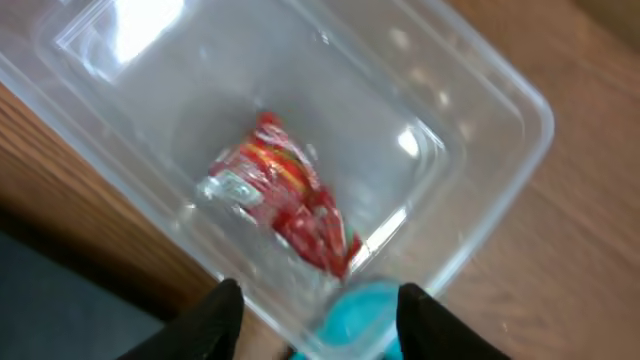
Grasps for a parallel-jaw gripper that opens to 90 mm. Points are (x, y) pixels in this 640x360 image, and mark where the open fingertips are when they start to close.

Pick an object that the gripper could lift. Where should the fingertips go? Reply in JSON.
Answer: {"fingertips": [[252, 244], [330, 162]]}

